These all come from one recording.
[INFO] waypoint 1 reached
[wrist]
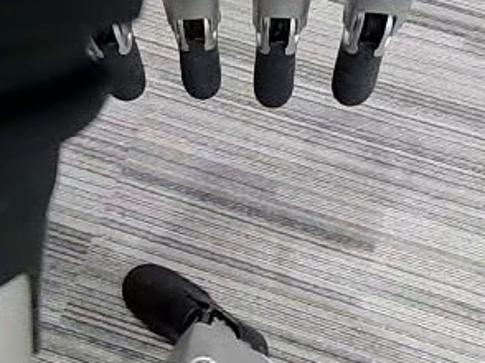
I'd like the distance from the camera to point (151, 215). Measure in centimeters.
61.1 centimeters
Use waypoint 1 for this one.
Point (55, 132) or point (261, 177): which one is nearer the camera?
point (55, 132)
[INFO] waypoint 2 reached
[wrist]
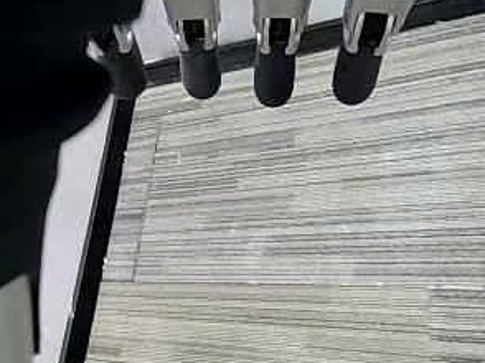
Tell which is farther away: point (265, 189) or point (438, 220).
point (265, 189)
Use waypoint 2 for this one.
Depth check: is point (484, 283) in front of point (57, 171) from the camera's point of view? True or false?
false
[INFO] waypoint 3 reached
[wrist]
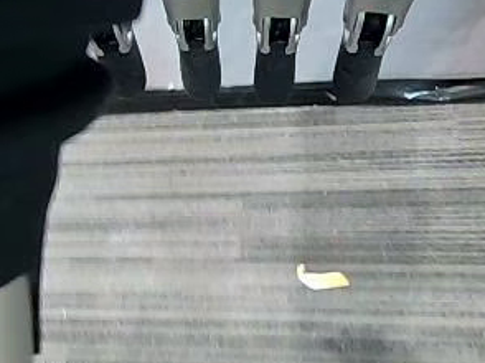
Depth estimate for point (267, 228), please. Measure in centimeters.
66.0 centimeters
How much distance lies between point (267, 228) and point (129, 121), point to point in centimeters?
26.4 centimeters
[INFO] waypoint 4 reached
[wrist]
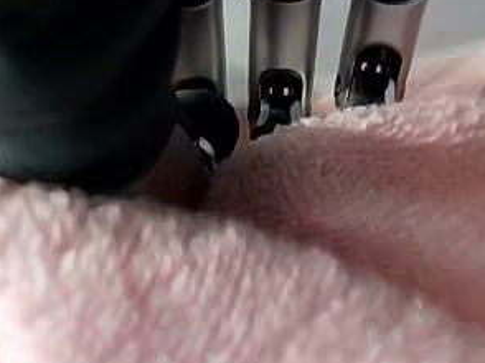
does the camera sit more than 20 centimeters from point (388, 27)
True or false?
false
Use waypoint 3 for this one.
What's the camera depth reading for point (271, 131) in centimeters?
71.6 centimeters
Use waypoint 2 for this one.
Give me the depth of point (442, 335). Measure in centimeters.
58.3 centimeters
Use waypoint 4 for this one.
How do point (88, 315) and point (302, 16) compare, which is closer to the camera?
point (88, 315)
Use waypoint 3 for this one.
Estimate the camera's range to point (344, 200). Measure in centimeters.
66.1 centimeters
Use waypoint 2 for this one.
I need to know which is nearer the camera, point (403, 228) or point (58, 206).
point (403, 228)
